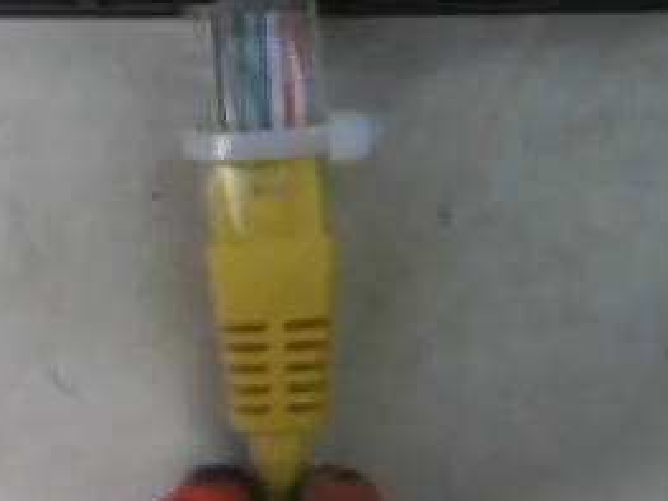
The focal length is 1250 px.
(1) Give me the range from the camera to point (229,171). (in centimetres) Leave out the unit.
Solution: 10.5
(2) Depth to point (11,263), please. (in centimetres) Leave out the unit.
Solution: 12.1
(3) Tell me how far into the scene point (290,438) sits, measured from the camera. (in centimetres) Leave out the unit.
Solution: 11.2
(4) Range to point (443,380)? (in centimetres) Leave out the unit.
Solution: 12.7
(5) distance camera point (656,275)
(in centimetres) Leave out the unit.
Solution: 12.9
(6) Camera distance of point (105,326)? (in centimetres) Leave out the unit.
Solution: 12.2
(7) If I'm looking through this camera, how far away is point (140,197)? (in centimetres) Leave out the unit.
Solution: 12.2
